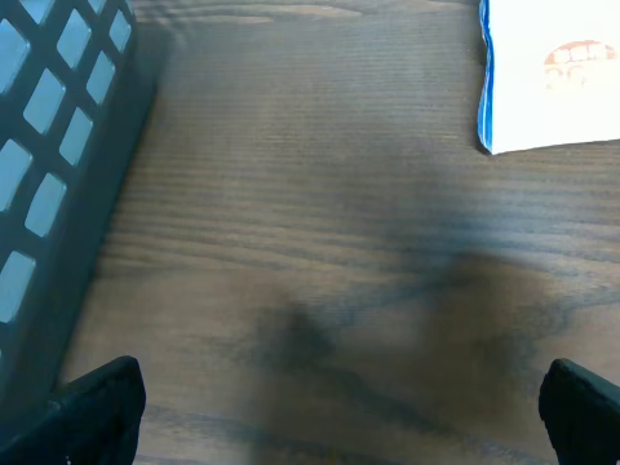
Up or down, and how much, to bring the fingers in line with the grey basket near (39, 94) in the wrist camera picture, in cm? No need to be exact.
5 centimeters up
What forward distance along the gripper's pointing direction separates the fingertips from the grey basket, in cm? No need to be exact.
10 centimeters
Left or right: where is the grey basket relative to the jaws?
left
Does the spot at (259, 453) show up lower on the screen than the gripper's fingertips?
yes
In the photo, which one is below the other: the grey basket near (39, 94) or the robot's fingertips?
the robot's fingertips
